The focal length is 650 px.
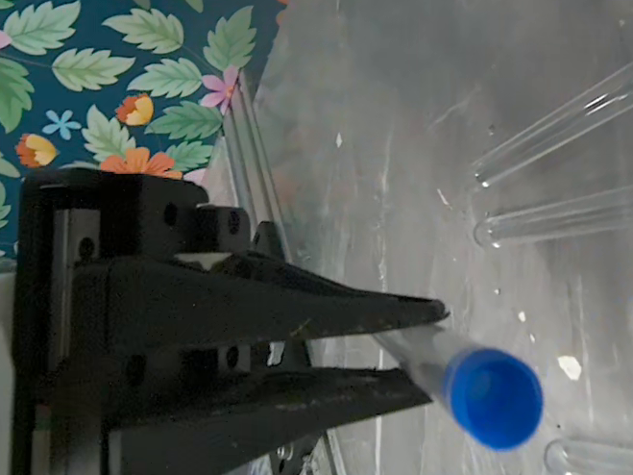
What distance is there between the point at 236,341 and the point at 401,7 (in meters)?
0.297

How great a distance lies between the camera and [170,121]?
2.574 ft

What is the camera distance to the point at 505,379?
160mm

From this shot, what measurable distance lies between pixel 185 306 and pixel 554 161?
0.172m

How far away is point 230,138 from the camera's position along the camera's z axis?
2.437 feet

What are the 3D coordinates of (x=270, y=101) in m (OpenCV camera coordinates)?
(-0.037, -0.123, 0.637)

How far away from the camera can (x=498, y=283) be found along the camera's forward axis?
0.992 ft

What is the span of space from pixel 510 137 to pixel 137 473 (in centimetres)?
20.5

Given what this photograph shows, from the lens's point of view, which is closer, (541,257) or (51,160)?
(541,257)

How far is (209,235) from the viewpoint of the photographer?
0.227 metres

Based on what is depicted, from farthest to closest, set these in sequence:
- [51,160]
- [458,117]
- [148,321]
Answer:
[51,160], [458,117], [148,321]

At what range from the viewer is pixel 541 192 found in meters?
0.278

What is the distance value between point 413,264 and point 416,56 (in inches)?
4.80

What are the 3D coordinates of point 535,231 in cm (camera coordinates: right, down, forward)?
(10.0, -0.2, 28.0)

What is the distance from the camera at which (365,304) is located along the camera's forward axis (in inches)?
7.41

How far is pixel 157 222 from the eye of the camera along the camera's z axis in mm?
209

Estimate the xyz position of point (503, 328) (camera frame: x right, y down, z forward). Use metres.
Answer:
(0.089, 0.039, 0.296)

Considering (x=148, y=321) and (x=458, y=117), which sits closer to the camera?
(x=148, y=321)

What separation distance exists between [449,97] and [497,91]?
0.045 m

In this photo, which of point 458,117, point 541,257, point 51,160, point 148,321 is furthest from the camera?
point 51,160

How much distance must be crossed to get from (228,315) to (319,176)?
33.6cm

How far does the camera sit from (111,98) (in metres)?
0.757
